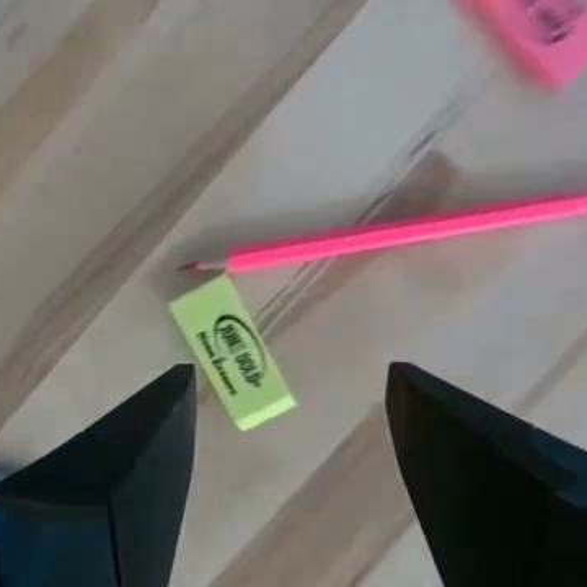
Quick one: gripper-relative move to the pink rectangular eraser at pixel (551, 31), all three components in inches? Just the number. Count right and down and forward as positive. (3.1, -2.9, 2.9)
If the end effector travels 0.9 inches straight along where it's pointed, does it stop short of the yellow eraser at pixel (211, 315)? yes
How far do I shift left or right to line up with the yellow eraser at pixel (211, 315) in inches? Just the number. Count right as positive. -0.9
